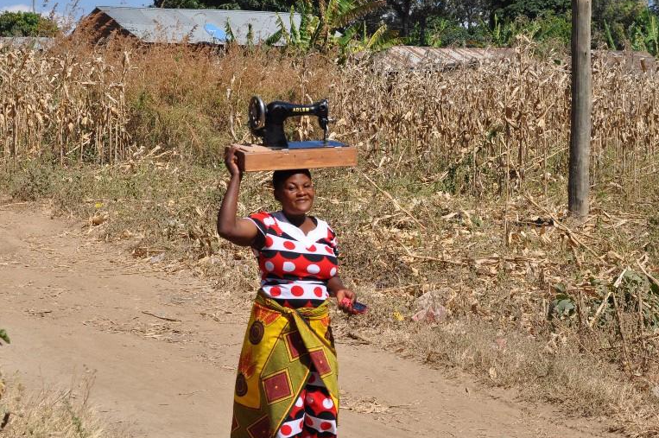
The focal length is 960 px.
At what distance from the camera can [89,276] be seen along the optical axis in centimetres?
877

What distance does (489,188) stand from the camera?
1140 centimetres

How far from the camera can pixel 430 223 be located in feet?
31.0

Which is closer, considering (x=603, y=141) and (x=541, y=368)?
(x=541, y=368)

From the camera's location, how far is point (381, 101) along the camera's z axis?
13.2 metres

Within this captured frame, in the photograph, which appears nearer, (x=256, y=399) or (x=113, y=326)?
(x=256, y=399)

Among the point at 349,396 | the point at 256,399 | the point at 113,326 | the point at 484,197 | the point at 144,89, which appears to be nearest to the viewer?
the point at 256,399

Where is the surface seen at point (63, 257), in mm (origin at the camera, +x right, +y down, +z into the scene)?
(-2593, 379, 9422)

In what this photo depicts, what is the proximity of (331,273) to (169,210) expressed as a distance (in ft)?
20.9

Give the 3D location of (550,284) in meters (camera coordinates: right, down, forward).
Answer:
(1.62, 0.48, 7.01)

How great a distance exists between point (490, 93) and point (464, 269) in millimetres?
4741

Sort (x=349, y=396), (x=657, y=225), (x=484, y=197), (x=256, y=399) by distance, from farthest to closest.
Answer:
(x=484, y=197) → (x=657, y=225) → (x=349, y=396) → (x=256, y=399)

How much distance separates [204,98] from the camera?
13552 mm

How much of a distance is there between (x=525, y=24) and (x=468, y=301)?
61.1ft

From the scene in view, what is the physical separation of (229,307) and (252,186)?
2452mm

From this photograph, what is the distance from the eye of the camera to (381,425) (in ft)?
18.2

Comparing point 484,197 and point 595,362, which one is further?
point 484,197

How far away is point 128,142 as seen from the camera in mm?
13289

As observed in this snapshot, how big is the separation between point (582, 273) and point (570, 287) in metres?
0.44

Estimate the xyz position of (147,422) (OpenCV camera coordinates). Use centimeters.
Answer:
(-98, 109, 517)

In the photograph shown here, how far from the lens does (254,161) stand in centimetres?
377

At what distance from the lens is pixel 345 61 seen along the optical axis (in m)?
14.4

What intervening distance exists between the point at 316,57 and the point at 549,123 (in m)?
3.86
